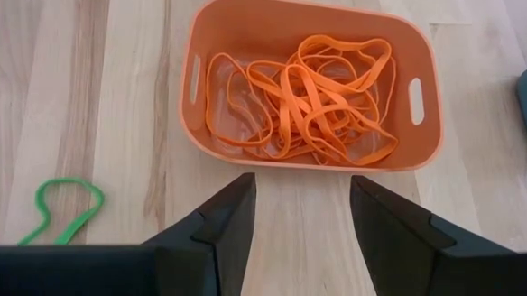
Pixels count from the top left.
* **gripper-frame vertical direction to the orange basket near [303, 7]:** up
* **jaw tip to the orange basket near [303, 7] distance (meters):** 0.13
